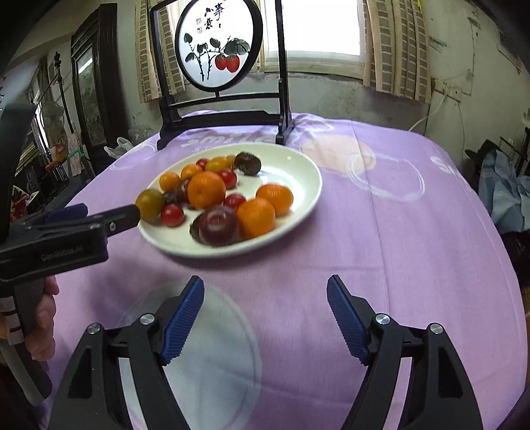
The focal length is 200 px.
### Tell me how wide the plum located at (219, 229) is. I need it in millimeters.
36 mm

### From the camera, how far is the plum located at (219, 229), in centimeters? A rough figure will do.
17 cm

